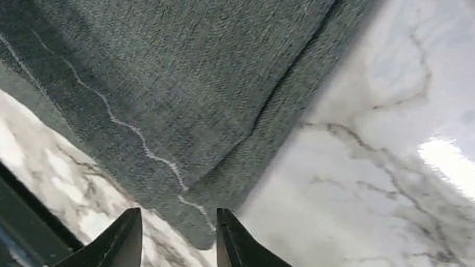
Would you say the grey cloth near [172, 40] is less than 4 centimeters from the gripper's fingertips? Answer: no
